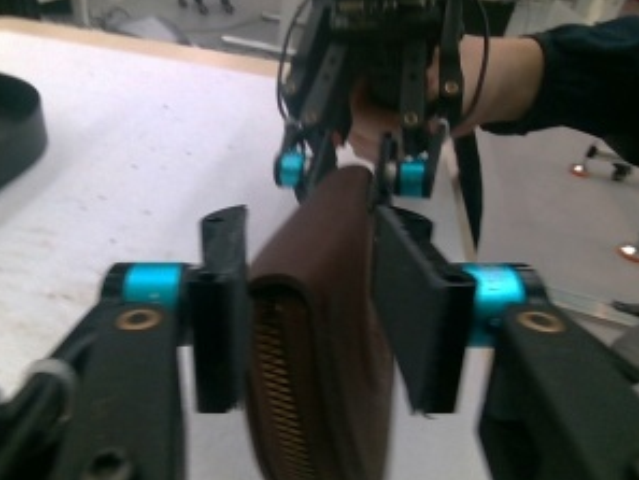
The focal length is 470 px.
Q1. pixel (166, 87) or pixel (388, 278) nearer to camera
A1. Between pixel (388, 278) and pixel (166, 87), the nearer to the camera turns out to be pixel (388, 278).

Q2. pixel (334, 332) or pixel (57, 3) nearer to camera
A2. Between pixel (57, 3) and pixel (334, 332), the nearer to the camera turns out to be pixel (334, 332).

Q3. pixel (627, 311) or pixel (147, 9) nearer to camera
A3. Between pixel (147, 9) and pixel (627, 311), the nearer to the camera turns out to be pixel (627, 311).

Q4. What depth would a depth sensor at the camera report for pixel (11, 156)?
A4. The z-distance from the camera to pixel (11, 156) is 10.5 in.

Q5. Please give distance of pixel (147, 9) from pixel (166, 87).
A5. distance from pixel (147, 9) to pixel (166, 87) is roughly 115.8 in

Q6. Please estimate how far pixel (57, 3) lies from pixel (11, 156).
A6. The actual distance between pixel (57, 3) and pixel (11, 156) is close to 98.7 in.

